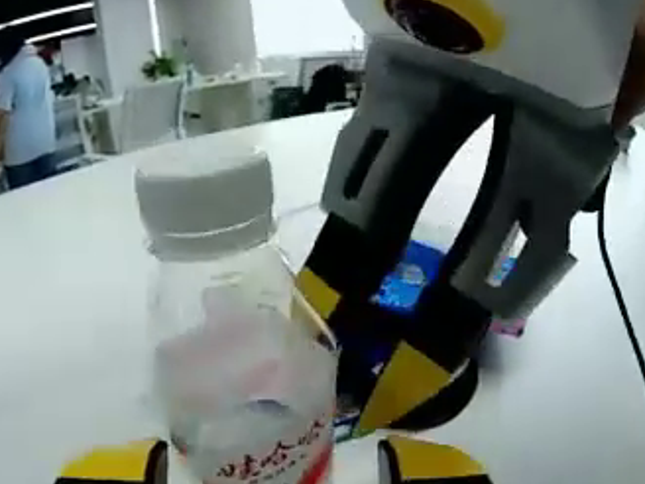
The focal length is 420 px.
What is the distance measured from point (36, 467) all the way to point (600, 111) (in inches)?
12.33

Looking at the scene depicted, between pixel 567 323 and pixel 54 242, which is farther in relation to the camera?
pixel 54 242

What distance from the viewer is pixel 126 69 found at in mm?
4850

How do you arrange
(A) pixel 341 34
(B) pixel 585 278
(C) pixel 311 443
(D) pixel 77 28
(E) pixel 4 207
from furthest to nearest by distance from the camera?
1. (D) pixel 77 28
2. (A) pixel 341 34
3. (E) pixel 4 207
4. (B) pixel 585 278
5. (C) pixel 311 443

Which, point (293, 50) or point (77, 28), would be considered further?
point (77, 28)

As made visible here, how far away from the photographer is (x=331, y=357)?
0.11 m

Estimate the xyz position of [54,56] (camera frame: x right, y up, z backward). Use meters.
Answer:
(-3.783, 2.837, -4.716)

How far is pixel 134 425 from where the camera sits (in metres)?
0.23

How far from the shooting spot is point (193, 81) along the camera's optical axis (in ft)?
10.30

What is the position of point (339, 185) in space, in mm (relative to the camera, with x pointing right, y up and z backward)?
(6, 19, -142)

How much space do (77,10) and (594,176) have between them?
21.655 ft

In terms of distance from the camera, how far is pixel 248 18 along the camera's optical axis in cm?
425.4

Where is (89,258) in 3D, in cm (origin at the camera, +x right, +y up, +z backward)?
(-27.1, -1.7, -43.2)

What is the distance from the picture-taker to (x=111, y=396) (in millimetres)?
245

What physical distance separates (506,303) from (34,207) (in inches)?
30.56

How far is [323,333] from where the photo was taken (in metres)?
0.11

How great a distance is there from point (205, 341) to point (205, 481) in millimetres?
53

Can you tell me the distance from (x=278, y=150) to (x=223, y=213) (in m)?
0.76

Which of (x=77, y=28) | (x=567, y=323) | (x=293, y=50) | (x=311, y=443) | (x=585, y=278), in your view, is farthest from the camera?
(x=77, y=28)

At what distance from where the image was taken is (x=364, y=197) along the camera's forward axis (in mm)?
139

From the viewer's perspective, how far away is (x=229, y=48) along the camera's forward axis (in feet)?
15.43

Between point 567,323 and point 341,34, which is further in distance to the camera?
point 341,34
